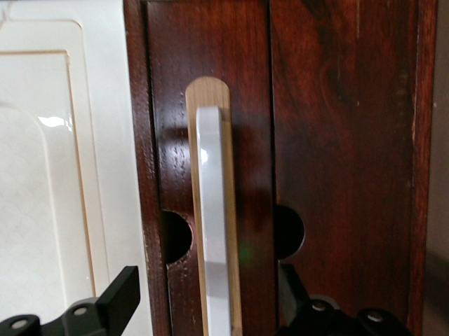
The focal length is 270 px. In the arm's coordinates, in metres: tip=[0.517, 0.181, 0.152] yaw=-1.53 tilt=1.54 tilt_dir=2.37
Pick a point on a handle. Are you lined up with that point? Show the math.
Handle: pixel (212, 225)
Where the gripper would land, going straight down: (210, 258)
Offset right in the picture ≈ -0.015 m
Offset up in the picture ≈ 0.015 m
Picture right, in the arm's axes = (cos(yaw), sin(yaw)) = (cos(-1.53), sin(-1.53)) = (0.041, -0.999)
Picture up, in the arm's axes = (-sin(yaw), cos(yaw)) = (0.999, 0.041)
Move = offset right × picture right + offset up × picture up = -0.015 × (0.041, -0.999) + 0.015 × (0.999, 0.041) = (0.014, 0.016) m
New position = tip + move = (0.517, 0.181) + (0.014, 0.016) = (0.531, 0.197) m
Distance to move = √(0.014² + 0.016²) = 0.021 m
Lined up (within 0.02 m)? 0.021 ≥ 0.02, so no
